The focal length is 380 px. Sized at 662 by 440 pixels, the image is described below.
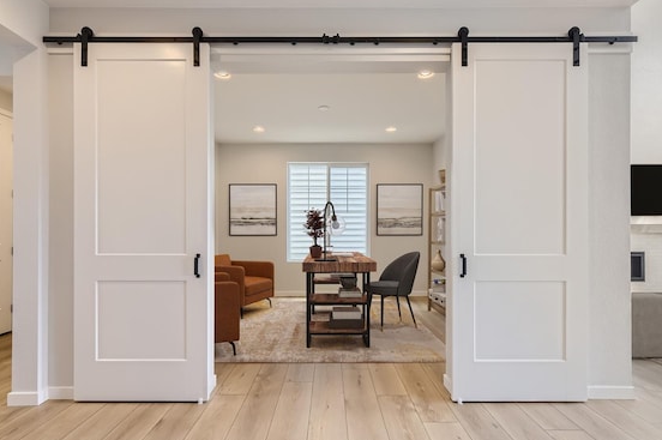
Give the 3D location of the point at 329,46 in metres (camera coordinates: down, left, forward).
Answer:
(-1.15, 0.01, 2.56)

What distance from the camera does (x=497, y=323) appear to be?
2.48 meters

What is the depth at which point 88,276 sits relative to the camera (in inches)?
98.4

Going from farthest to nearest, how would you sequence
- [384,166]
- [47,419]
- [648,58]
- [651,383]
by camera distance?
[384,166] > [648,58] > [651,383] > [47,419]

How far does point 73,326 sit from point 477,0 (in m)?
3.37

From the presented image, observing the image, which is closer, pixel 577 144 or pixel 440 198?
pixel 577 144

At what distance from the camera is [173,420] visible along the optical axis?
226cm

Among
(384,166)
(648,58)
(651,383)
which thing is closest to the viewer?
(651,383)

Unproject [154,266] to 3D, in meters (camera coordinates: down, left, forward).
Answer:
(0.30, 1.14, 2.50)

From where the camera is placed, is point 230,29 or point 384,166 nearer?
point 230,29

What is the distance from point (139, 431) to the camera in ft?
7.04

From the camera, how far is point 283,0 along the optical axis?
97.7 inches

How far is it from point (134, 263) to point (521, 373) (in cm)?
261

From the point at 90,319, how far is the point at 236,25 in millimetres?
2142

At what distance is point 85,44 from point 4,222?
279cm

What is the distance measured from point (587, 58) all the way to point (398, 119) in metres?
2.80

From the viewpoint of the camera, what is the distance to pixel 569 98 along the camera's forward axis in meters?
2.48

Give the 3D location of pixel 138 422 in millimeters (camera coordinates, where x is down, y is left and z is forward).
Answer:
(1180, 1119, 2240)

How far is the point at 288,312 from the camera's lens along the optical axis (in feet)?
17.4

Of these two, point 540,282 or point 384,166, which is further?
point 384,166

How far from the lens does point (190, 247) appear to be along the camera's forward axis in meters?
2.50

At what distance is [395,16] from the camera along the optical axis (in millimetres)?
2560

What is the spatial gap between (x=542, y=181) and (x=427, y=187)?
421 cm
